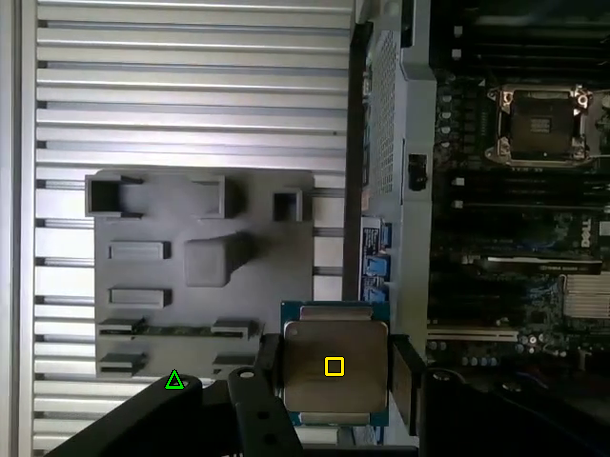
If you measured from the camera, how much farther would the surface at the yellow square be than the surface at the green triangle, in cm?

About 5.1 centimetres further away.

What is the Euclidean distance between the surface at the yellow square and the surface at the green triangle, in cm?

Best guess: 7.1 centimetres.

